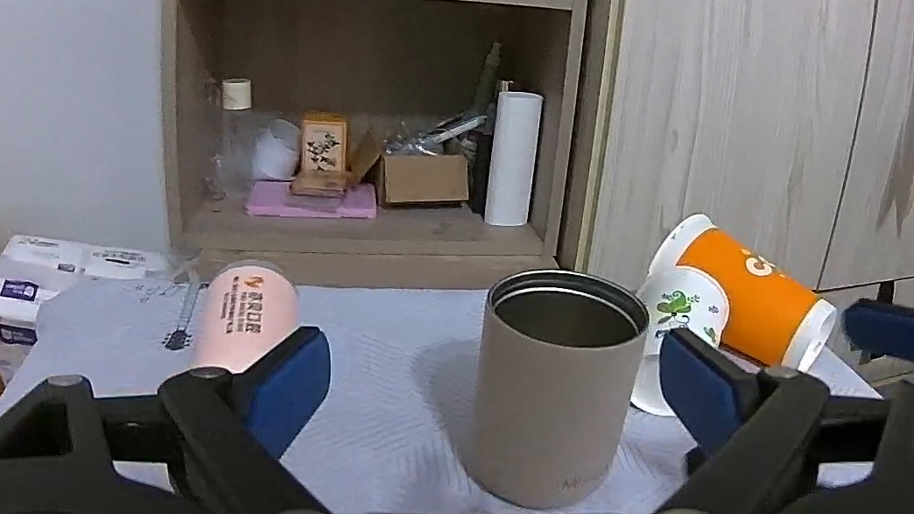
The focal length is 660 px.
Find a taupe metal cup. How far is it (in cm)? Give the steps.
Location: (525, 429)
Edge pixels: (478, 375), (627, 405)
Apparent size = sqrt((627 - 478)^2 + (405 - 375)^2) = 152 px
Physical size: about 7.0 cm
Depth = focal length * physical size / apparent size = 660 * 7.0 / 152 = 30.4 cm
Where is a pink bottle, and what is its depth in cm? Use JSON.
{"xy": [253, 306], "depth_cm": 34.0}
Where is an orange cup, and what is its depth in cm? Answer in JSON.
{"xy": [778, 322], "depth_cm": 41.8}
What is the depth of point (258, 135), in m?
0.92
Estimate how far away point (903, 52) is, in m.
0.78
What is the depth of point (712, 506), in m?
0.06
